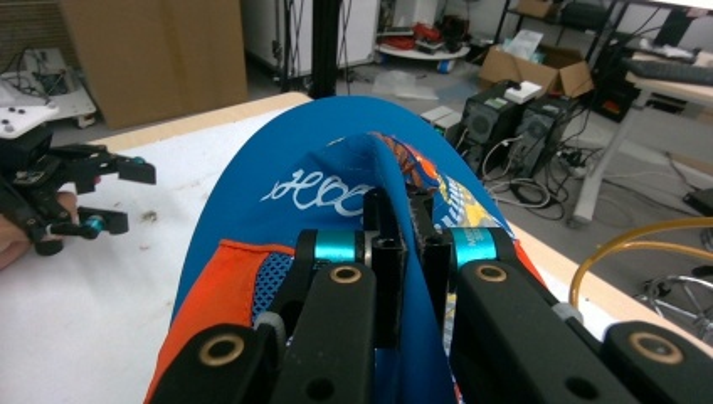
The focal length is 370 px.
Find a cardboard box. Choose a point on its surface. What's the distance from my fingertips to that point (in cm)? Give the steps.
Where the fingertips would meet: at (385, 222), depth ≈ 11.2 cm
Cardboard box: at (562, 76), depth ≈ 226.7 cm
Forward = object depth - fingertip depth = 226.7 - 11.2 = 215.5 cm
Right of the fingertips ≈ 127.7 cm
Down from the fingertips ≈ -78.5 cm
Total distance = sqrt(forward^2 + right^2 + down^2) = sqrt(215.5^2 + 127.7^2 + (-78.5)^2) = 262.5 cm
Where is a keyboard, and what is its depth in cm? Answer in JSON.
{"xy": [649, 69], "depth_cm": 113.2}
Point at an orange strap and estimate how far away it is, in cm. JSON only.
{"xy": [224, 283], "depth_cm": 13.6}
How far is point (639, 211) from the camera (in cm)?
170.0
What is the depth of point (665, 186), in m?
1.895
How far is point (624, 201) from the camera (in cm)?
175.3
